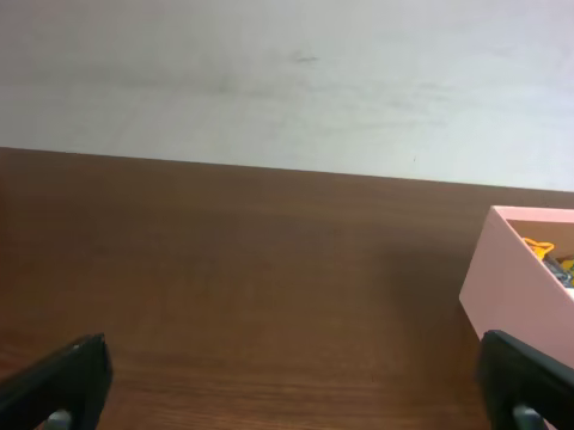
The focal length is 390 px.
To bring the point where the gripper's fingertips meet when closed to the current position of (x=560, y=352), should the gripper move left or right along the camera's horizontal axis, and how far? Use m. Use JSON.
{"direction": "right", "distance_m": 0.172}

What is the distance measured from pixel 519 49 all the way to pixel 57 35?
657 mm

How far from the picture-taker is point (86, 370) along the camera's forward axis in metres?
0.087

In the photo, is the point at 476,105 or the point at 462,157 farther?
the point at 462,157

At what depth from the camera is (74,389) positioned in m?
0.082

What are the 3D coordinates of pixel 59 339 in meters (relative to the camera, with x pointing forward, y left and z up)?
(0.314, 0.183, -0.101)

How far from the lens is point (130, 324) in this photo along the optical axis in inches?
13.07

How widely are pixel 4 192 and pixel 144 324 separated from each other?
347 mm

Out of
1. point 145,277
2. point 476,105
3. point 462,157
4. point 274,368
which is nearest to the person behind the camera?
point 274,368

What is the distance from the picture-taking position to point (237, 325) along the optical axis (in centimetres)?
33.4

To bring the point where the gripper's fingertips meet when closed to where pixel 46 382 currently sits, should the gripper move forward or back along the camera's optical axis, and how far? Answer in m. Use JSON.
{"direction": "back", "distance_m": 0.022}

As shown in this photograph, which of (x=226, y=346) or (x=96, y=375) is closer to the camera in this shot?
(x=96, y=375)

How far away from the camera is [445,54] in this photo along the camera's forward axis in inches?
20.79

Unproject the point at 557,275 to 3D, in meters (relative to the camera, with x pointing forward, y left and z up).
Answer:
(0.307, -0.221, -0.049)

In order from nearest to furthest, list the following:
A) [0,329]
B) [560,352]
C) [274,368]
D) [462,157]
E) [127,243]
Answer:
[560,352]
[274,368]
[0,329]
[127,243]
[462,157]

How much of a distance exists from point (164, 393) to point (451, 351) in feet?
0.744

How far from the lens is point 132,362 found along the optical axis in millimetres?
298

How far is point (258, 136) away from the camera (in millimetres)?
616

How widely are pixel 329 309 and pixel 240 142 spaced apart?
0.355 metres

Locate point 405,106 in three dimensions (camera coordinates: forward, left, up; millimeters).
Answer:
(567, -176, 160)

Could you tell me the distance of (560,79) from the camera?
20.69 inches

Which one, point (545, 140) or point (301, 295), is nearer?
point (301, 295)

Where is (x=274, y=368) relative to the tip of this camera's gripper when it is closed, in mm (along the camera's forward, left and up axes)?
(202, 11, -84)

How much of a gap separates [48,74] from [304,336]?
0.573 metres

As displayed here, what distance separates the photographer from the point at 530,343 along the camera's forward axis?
0.887 feet

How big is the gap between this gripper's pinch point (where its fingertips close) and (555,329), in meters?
0.234

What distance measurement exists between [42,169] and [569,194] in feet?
2.707
